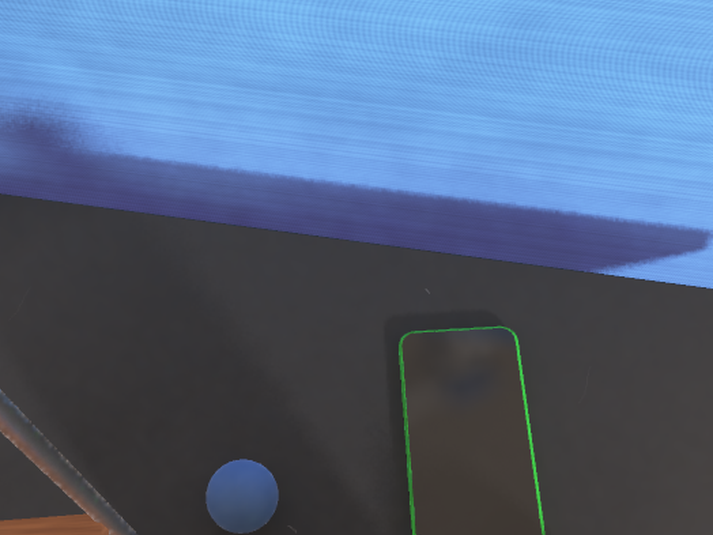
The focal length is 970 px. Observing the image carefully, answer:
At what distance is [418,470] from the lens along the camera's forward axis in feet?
1.837

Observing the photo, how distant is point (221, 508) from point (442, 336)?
16.9 centimetres

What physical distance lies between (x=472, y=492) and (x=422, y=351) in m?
0.090

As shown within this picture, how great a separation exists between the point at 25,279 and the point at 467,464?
0.308m

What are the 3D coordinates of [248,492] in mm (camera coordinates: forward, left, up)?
(527, 58, -121)

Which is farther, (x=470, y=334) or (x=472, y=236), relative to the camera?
(x=472, y=236)

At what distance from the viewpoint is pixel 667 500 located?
0.555 metres

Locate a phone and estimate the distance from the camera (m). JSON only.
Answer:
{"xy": [471, 451], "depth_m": 0.564}

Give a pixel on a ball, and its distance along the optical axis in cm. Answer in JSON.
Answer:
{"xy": [241, 496], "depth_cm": 52.5}

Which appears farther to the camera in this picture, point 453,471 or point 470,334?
point 470,334

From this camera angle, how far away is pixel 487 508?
548 millimetres

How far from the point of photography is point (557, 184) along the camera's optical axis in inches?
26.21

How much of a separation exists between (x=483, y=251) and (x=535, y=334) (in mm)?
164

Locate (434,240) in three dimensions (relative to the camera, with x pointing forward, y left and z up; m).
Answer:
(0.760, -0.061, 0.021)

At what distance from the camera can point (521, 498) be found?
21.65 inches

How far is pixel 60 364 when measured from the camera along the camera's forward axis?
1.998ft

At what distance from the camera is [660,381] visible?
1.933 feet

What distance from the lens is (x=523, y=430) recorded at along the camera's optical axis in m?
0.569
